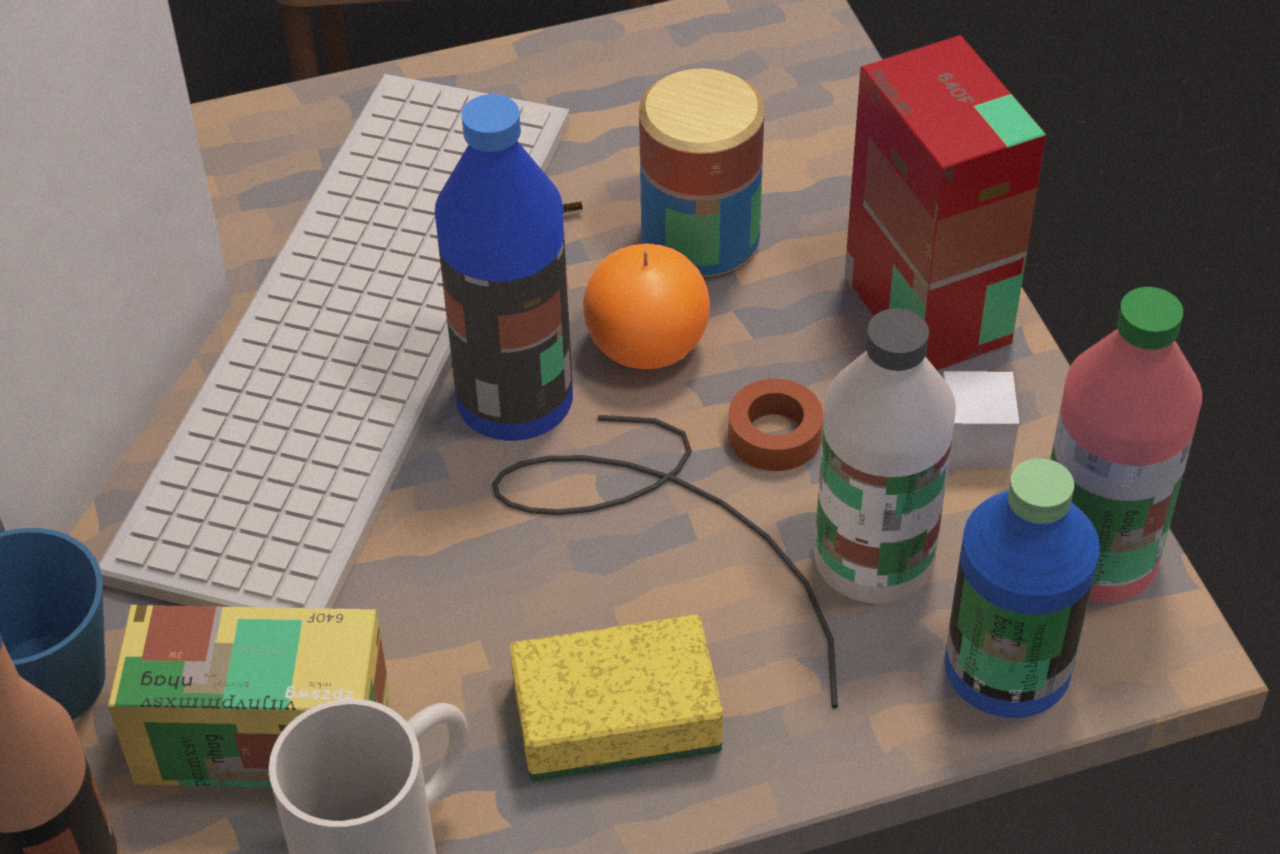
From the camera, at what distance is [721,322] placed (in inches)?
53.30

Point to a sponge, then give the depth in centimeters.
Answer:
[616,697], 113.5 centimeters

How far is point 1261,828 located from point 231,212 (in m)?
1.221

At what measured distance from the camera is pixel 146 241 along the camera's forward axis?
124.7 centimetres

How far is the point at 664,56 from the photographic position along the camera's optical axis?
1.518m

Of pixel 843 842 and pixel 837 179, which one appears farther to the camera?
pixel 843 842

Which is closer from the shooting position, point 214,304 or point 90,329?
point 90,329

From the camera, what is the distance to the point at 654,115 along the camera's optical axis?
4.306 feet

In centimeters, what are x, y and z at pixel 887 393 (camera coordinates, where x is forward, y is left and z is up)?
(111.0, -12.3, 1.7)

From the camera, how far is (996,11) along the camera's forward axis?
293.8cm

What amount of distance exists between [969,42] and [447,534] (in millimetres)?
1819

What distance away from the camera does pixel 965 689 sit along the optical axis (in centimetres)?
116.5

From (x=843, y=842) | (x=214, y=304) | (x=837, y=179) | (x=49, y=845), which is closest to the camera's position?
(x=49, y=845)

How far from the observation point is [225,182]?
1.442 meters

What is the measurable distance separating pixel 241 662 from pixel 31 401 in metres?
0.191

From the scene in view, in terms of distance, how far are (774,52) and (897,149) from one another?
0.299 metres

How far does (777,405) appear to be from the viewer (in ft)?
4.260

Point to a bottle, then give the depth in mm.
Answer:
[1129, 438], 1111 mm

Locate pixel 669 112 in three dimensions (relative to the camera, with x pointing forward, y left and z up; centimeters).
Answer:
(131.4, -1.7, 18.4)
